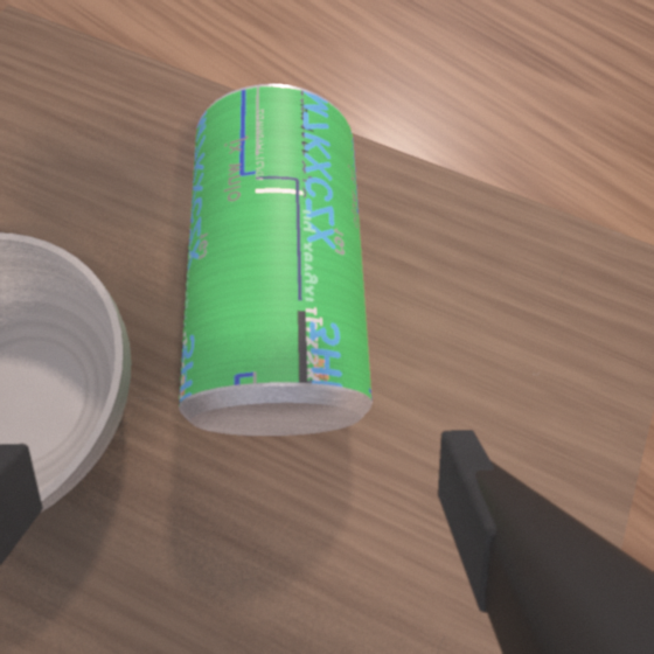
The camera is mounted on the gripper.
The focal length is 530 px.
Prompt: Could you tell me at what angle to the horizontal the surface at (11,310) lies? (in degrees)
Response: 40

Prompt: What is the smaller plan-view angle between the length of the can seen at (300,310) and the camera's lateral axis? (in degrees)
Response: 88

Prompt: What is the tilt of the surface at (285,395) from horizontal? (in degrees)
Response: 46

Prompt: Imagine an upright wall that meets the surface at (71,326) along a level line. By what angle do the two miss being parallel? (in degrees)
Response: 51

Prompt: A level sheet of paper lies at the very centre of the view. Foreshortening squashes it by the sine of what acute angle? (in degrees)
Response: 69

